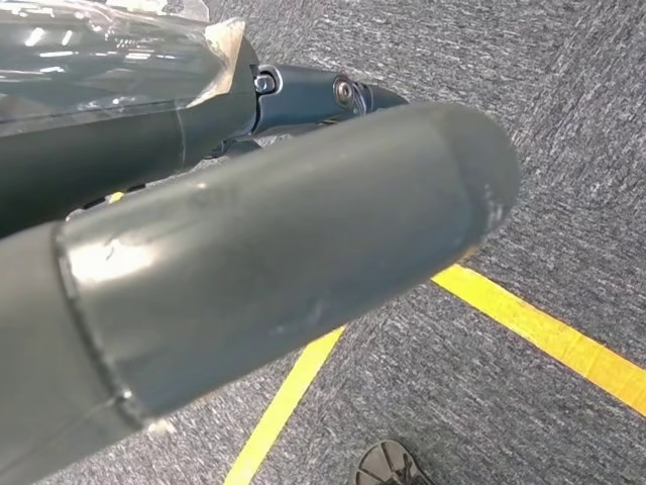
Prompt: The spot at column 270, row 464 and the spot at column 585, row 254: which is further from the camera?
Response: The spot at column 270, row 464.

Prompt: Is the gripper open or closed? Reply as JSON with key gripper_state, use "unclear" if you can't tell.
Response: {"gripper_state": "unclear"}

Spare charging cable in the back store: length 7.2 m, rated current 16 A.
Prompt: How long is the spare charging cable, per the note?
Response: 7.2 m

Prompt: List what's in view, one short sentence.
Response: Dark grey robot parts, some clear plastic film, a carpeted floor with yellow strips, and the toe of a shoe.

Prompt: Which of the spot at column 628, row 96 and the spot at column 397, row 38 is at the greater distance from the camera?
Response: The spot at column 397, row 38.

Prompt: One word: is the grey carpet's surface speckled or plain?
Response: Speckled

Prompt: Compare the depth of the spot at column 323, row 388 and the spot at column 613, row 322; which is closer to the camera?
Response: The spot at column 613, row 322.

